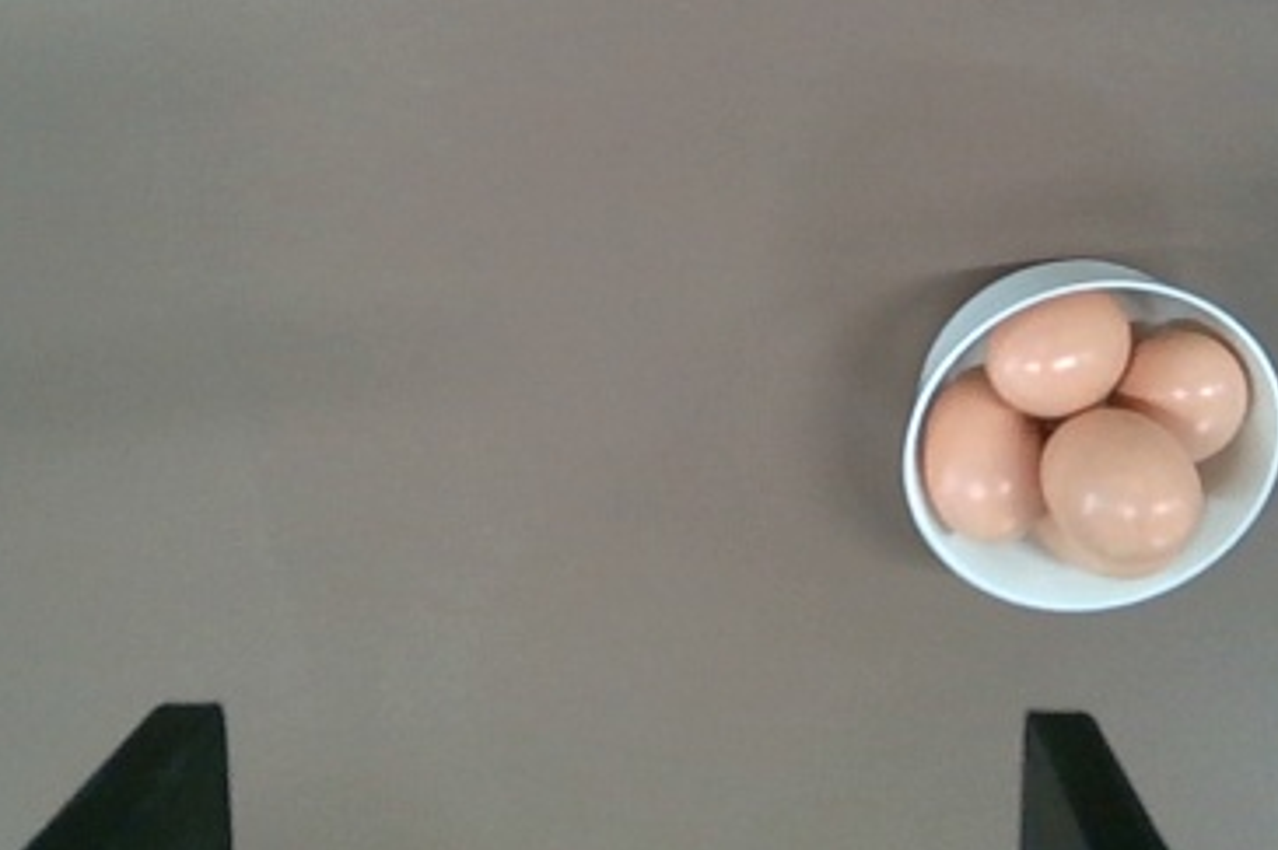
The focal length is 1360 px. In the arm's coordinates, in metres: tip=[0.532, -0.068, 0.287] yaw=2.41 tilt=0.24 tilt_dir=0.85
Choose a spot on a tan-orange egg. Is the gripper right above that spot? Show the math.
Tan-orange egg: at (1188, 383)
Going straight down, the gripper lands at: (678, 124)
Offset right in the image ≈ 0.157 m
Offset up in the image ≈ -0.074 m
Image right, in the arm's axes = (cos(yaw), sin(yaw)) = (cos(2.41), sin(2.41)) = (-0.744, 0.668)
Image up, in the arm's axes = (-sin(yaw), cos(yaw)) = (-0.668, -0.744)
Move = offset right · image right + offset up · image up = 0.157 · (-0.744, 0.668) + (-0.074) · (-0.668, -0.744) = (-0.067, 0.160) m
New position = tip + move = (0.532, -0.068) + (-0.067, 0.160) = (0.465, 0.092) m
Distance to move = √((-0.067)² + 0.160²) = 0.173 m
Lined up (within 0.02 m)? 0.173 ≥ 0.02, so no
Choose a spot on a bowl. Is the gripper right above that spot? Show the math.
Bowl: at (1017, 571)
Going straight down, the gripper lands at: (678, 124)
Offset right in the image ≈ 0.108 m
Offset up in the image ≈ -0.143 m
Image right, in the arm's axes = (cos(yaw), sin(yaw)) = (cos(2.41), sin(2.41)) = (-0.744, 0.668)
Image up, in the arm's axes = (-sin(yaw), cos(yaw)) = (-0.668, -0.744)
Move = offset right · image right + offset up · image up = 0.108 · (-0.744, 0.668) + (-0.143) · (-0.668, -0.744) = (0.015, 0.179) m
New position = tip + move = (0.532, -0.068) + (0.015, 0.179) = (0.547, 0.111) m
Distance to move = √(0.015² + 0.179²) = 0.180 m
Lined up (within 0.02 m)? 0.180 ≥ 0.02, so no
